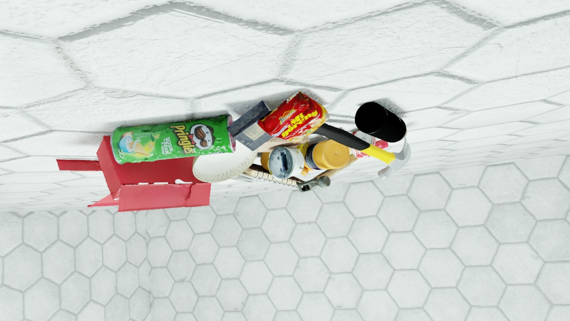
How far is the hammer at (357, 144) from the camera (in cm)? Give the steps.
Edge pixels: (313, 133), (411, 152)
Actual span across the line of sight: about 23.5 cm
Span in the image = sqrt((411 - 313)^2 + (152 - 133)^2) = 100 px
Focal length: about 410 px
Depth = focal length * actual span / span in the image = 410 * 23.5 / 100 = 96.3 cm
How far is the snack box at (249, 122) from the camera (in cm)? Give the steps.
Edge pixels: (234, 137), (271, 110)
Actual span across the line of sight: about 8.6 cm
Span in the image = sqrt((271 - 234)^2 + (137 - 110)^2) = 46 px
Depth = focal length * actual span / span in the image = 410 * 8.6 / 46 = 76.7 cm
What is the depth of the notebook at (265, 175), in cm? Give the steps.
Edge pixels: (246, 169), (303, 181)
Actual span across the line of sight: about 17.5 cm
Span in the image = sqrt((303 - 246)^2 + (181 - 169)^2) = 58 px
Depth = focal length * actual span / span in the image = 410 * 17.5 / 58 = 123.7 cm
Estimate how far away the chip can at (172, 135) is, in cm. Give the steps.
Edge pixels: (111, 149), (231, 135)
Actual span across the line of sight: about 22.6 cm
Span in the image = sqrt((231 - 111)^2 + (149 - 135)^2) = 121 px
Depth = focal length * actual span / span in the image = 410 * 22.6 / 121 = 76.6 cm
